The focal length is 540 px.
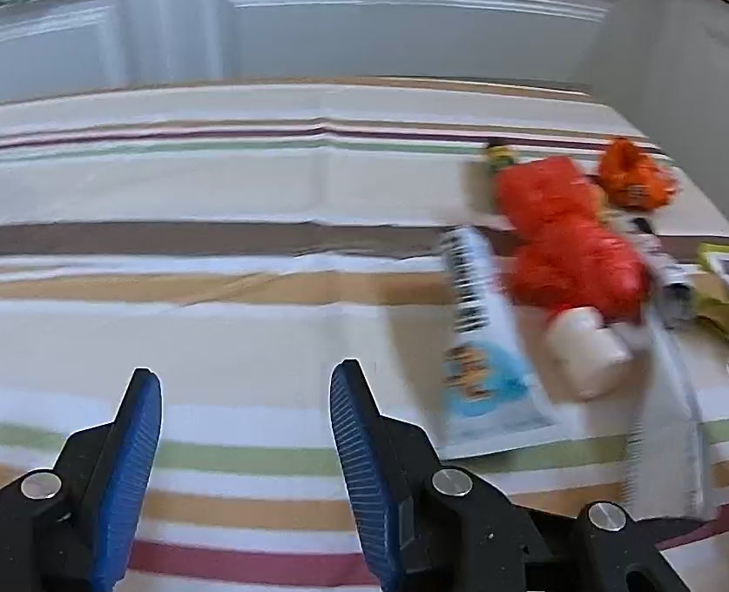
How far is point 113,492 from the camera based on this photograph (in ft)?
0.249

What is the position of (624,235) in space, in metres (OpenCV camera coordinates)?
(0.144, -0.029, 0.265)

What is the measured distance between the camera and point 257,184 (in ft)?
1.040

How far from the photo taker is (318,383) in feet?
0.682

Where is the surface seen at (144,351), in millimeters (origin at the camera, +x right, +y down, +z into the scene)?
(-92, 25, 211)

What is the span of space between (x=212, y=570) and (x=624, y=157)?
1.064ft

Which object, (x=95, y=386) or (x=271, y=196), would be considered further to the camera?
(x=271, y=196)

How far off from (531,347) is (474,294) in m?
0.045

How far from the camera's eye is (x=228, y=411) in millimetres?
194

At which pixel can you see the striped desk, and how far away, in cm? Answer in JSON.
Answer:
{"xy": [29, 293], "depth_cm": 22.8}

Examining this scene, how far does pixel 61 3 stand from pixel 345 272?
0.644 meters

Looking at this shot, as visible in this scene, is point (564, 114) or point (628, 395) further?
point (564, 114)

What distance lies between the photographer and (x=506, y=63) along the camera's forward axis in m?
0.772

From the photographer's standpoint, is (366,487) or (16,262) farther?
(16,262)

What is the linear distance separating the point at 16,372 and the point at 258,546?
13.0 centimetres

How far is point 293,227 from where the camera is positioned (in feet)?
0.936

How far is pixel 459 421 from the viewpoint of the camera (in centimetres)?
18.9

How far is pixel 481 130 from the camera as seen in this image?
397 mm
